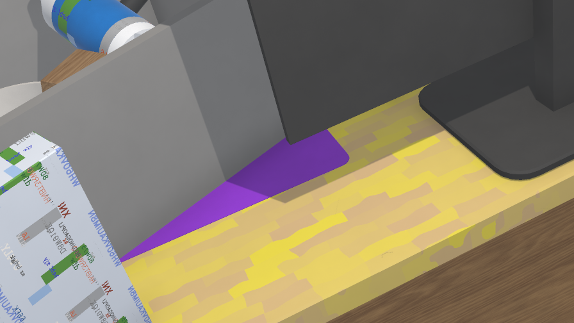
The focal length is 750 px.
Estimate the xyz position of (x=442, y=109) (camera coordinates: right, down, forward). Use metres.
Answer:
(0.147, -0.049, 0.710)

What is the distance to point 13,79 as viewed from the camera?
843 mm

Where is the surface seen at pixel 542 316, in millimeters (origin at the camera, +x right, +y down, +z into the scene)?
(469, 285, 1373)

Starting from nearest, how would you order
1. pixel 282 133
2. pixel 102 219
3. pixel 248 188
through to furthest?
pixel 102 219 < pixel 248 188 < pixel 282 133

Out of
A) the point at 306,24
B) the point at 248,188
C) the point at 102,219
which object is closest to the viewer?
the point at 306,24

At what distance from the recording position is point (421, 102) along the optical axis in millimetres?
729

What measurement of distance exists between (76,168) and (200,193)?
134 millimetres

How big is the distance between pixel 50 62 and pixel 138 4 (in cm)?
13.9

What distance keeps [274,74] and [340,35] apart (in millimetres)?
59

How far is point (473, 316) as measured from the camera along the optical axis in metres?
1.408

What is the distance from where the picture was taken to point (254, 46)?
2.231 ft

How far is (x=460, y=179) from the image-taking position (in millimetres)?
644

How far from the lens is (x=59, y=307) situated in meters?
0.523

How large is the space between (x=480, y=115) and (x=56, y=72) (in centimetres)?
38.1

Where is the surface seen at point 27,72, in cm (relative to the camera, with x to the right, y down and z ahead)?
(-29.5, -10.1, 85.0)

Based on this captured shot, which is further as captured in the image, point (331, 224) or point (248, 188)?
point (248, 188)

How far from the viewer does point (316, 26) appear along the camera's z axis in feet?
1.843

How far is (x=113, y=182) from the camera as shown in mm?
629

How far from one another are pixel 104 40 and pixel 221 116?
0.127m

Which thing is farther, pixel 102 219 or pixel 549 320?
pixel 549 320

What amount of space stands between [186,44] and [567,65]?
32.8 cm

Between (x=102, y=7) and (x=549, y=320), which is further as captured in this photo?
(x=549, y=320)

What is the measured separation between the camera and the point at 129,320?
0.575 metres
